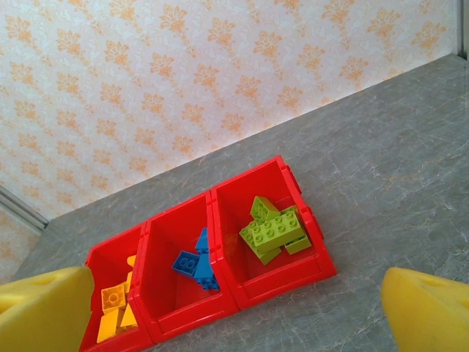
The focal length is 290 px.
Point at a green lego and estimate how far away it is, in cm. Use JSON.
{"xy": [264, 210], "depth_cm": 42.2}
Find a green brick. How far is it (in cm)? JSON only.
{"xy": [279, 231], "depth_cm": 36.6}
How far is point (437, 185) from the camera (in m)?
0.361
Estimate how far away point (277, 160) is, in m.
0.421
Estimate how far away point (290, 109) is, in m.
0.652
